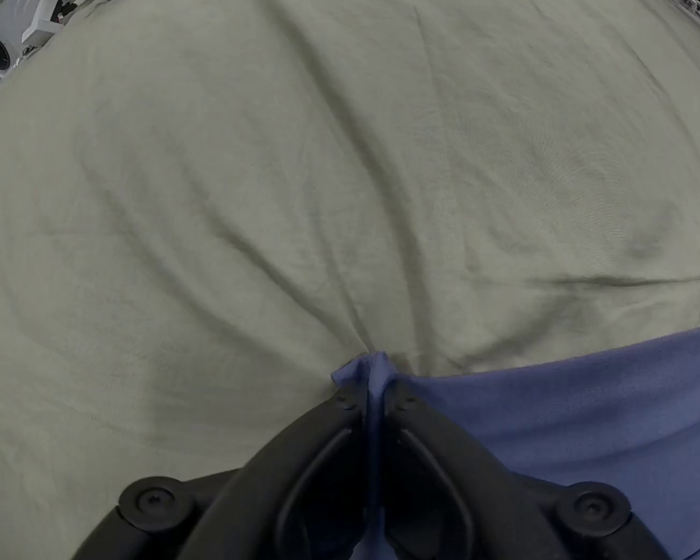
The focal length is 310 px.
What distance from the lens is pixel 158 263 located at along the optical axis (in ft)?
0.351

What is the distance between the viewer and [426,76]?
123 mm

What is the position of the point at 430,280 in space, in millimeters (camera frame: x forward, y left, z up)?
(99, -27, 0)

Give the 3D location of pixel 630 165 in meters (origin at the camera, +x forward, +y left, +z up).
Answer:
(0.105, -0.145, 0.057)

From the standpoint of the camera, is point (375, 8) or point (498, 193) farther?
point (375, 8)

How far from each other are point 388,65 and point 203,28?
0.147m

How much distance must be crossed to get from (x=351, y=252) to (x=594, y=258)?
99mm

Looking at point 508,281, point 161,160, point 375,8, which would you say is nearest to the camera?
point 508,281

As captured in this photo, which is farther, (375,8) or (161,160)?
(375,8)

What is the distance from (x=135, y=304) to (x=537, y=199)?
166mm

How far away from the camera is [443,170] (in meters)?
0.109

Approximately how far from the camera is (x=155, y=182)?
11.7cm

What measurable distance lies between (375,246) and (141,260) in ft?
0.312

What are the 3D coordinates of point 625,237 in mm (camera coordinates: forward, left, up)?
(98, -122, 16)

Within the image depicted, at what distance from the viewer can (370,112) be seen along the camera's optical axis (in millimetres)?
118

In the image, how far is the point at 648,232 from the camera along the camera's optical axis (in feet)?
0.320

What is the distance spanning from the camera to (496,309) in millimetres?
100

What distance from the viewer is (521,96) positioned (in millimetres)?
117

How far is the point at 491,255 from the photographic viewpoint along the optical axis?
9.9cm

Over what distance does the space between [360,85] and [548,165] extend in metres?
0.093

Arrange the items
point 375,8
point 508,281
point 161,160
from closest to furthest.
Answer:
point 508,281, point 161,160, point 375,8

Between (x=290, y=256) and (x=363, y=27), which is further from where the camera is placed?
(x=363, y=27)

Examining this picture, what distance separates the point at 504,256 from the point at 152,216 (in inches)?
5.57
